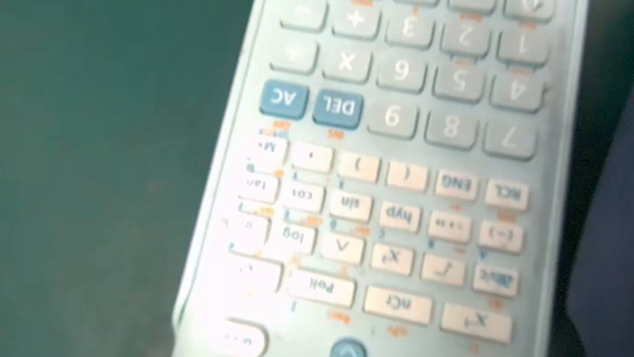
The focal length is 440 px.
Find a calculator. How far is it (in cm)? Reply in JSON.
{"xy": [363, 185], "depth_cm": 10.1}
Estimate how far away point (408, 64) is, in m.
0.11
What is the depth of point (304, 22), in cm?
11.1
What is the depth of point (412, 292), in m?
0.10
